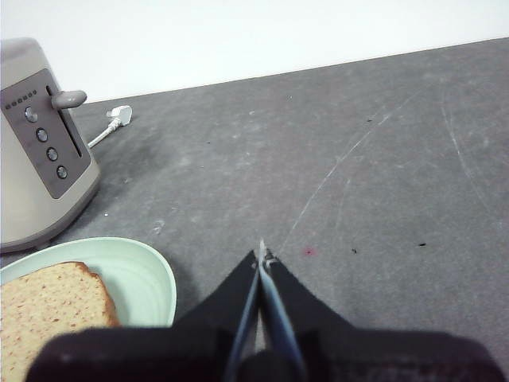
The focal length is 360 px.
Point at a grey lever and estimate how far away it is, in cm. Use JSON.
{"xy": [64, 99], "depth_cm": 36.4}
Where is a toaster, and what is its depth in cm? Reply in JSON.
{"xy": [50, 169], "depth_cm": 35.9}
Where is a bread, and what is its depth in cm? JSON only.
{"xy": [62, 298], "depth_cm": 27.7}
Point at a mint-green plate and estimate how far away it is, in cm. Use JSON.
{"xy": [137, 274], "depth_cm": 30.7}
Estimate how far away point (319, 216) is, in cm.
34.1
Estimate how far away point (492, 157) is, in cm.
37.3
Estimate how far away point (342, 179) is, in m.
0.387
